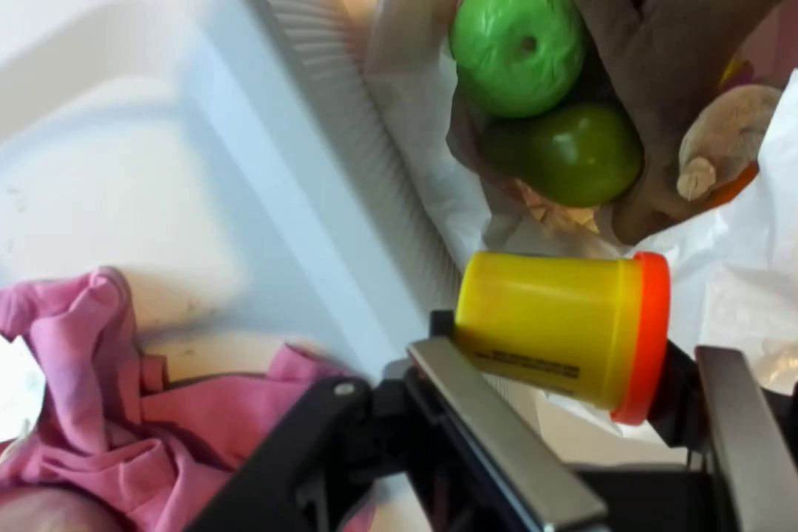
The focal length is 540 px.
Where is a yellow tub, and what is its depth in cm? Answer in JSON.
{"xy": [541, 317], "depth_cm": 13.5}
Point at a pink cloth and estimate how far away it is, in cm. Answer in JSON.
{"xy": [179, 422], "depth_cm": 24.4}
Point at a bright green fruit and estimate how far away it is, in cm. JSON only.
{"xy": [519, 56], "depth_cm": 29.1}
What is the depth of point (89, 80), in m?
0.207
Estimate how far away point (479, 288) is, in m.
0.143
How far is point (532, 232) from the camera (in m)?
0.312
